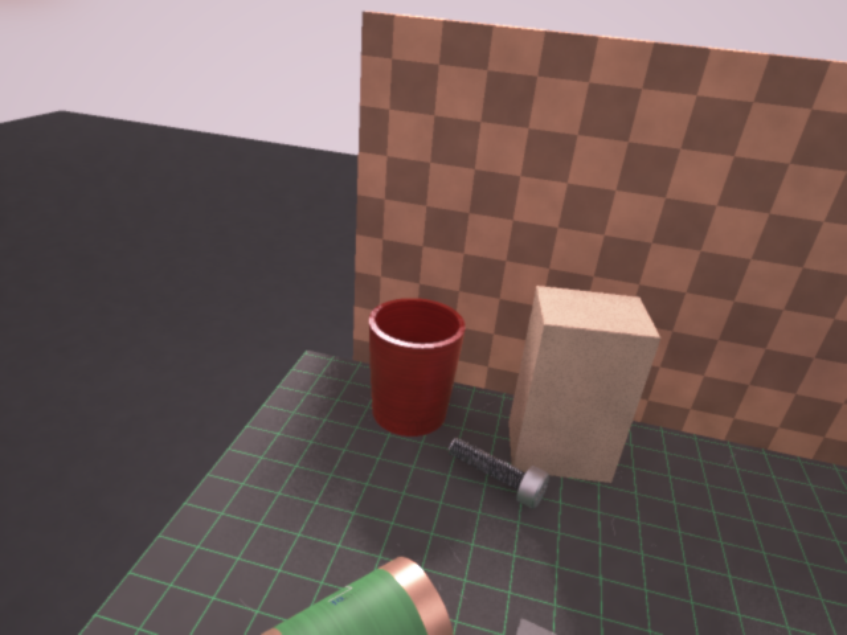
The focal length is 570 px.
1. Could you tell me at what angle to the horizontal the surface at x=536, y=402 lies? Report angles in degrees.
Roughly 90°
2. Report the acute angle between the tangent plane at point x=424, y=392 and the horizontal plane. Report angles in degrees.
Roughly 86°
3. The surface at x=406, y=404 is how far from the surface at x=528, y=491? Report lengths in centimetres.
Roughly 12.4 centimeters
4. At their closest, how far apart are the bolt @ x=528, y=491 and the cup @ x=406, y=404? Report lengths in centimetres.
Roughly 3.2 centimeters
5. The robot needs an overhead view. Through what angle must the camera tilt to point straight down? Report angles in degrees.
Roughly 60°
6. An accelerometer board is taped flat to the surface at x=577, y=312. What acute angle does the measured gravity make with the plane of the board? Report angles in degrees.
Roughly 90°
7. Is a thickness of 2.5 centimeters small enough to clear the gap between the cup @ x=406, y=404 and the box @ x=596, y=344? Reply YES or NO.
YES
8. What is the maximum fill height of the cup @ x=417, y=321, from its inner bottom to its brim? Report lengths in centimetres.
Roughly 9.9 centimeters
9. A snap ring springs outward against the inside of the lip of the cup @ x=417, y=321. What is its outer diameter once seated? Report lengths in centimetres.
Roughly 7.4 centimeters
